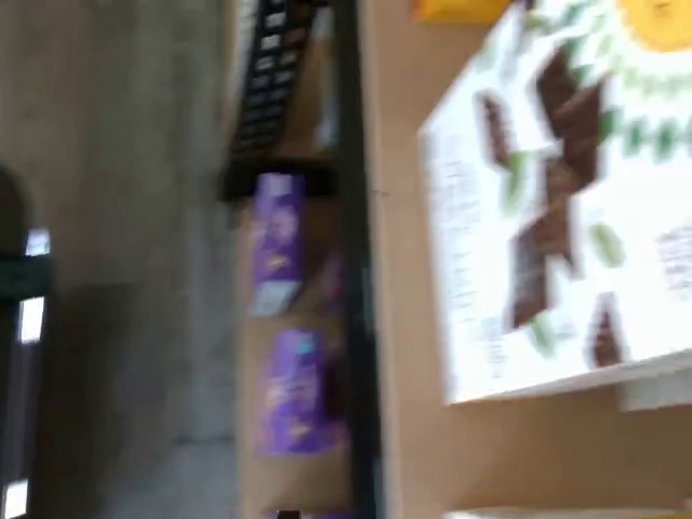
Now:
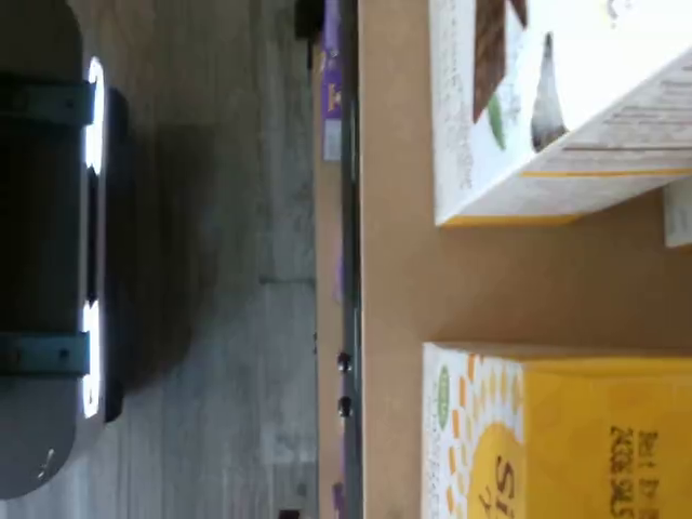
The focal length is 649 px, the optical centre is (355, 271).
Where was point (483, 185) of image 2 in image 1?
[523, 381]
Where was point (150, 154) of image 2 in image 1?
[65, 312]
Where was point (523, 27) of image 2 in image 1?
[575, 279]
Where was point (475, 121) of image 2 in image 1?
[511, 331]
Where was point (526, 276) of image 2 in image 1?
[526, 447]
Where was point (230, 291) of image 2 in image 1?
[145, 453]
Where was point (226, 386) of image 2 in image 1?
out of view
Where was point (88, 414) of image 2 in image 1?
out of view
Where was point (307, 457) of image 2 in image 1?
out of view
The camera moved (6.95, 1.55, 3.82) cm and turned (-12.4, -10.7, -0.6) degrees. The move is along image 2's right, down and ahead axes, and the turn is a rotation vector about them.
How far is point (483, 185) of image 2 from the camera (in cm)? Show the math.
Same point in image 1: (523, 381)
Lens distortion: small
With the camera's turn undone = (523, 381) rotated by (12.4, 10.7, 0.6) degrees = (657, 244)
Parallax in x = 657 - 483 = 174 px
Pixels from centre = 657 - 355 = 302 px
Depth = (focal length · move right - pixels from centre · move ahead) / parallax = (649 · 6.95 - 302 · 3.82) / 174 = (4510.55 - 1153.64) / 174 = 3356.91 / 174 = 19.3 cm
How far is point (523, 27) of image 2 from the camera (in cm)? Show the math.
Same point in image 1: (575, 279)
Lens distortion: small
With the camera's turn undone = (575, 279) rotated by (12.4, 10.7, 0.6) degrees = (729, 134)
Parallax in x = 729 - 523 = 206 px
Pixels from centre = 729 - 355 = 374 px
Depth = (focal length · move right - pixels from centre · move ahead) / parallax = (649 · 6.95 - 374 · 3.82) / 206 = (4510.55 - 1428.68) / 206 = 3081.87 / 206 = 15.0 cm
